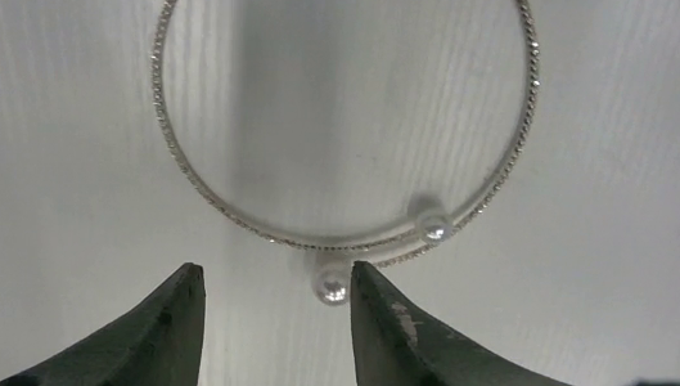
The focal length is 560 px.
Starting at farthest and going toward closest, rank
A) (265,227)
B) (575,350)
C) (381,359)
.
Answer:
1. (575,350)
2. (265,227)
3. (381,359)

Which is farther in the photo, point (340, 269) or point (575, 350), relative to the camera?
point (575, 350)

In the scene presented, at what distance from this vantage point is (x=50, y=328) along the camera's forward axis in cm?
19.3

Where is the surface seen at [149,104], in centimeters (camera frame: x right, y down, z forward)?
(-5.7, -2.6, 16.0)

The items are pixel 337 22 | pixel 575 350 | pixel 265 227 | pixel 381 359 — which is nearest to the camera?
pixel 381 359

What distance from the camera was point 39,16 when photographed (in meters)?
0.147

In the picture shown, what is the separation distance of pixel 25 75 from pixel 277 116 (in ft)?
0.245

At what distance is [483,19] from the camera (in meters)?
0.157

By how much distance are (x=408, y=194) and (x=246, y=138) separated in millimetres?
54

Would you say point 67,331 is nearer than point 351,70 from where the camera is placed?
No

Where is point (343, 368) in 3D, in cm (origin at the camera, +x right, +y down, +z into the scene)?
(0.1, 6.6, 20.7)

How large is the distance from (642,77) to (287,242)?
0.115 meters

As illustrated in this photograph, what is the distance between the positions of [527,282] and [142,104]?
139 mm

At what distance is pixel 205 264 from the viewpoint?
185 millimetres

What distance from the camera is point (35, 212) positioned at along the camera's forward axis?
17.3 cm

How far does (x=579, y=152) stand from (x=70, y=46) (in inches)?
6.02

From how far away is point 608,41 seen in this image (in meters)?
0.162

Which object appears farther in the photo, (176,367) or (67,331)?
(67,331)

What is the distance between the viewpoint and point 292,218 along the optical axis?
0.179 m

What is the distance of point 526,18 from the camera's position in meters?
0.157

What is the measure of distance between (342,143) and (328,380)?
0.095 meters

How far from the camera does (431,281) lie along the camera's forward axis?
0.631 feet

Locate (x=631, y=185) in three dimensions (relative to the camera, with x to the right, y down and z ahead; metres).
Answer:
(0.089, -0.002, 0.181)
